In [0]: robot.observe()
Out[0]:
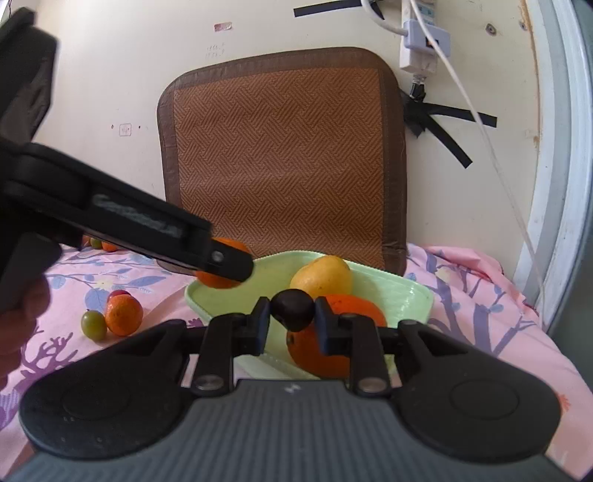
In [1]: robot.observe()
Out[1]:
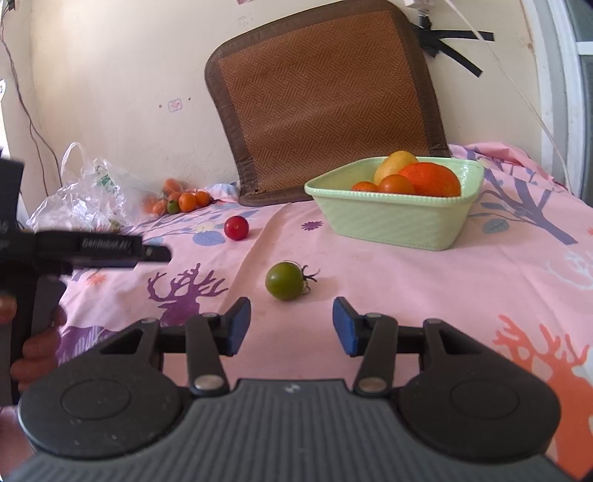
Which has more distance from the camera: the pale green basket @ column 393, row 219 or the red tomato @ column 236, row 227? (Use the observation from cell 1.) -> The red tomato.
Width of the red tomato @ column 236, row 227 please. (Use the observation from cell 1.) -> 1.2in.
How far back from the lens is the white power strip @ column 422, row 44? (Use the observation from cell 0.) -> 10.2in.
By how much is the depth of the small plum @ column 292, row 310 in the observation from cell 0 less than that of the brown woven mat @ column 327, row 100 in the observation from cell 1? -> 11.6in.
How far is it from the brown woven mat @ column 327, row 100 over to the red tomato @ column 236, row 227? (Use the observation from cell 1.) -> 11.0in.
